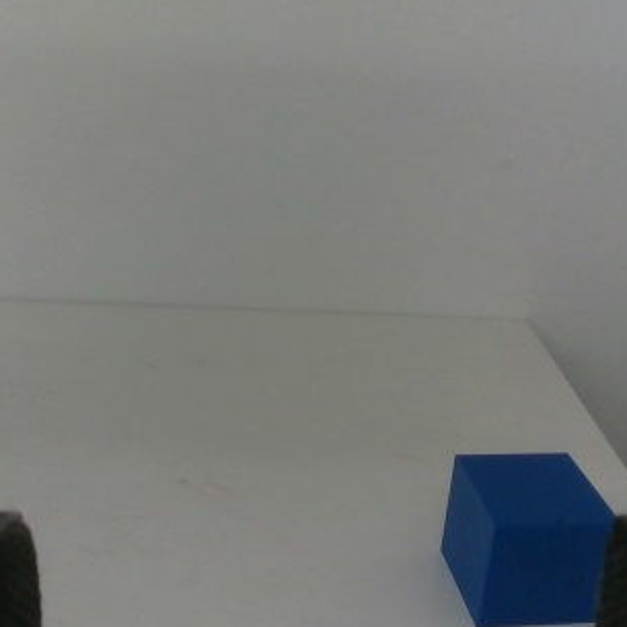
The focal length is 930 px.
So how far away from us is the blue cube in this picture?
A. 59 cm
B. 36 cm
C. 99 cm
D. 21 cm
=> B. 36 cm
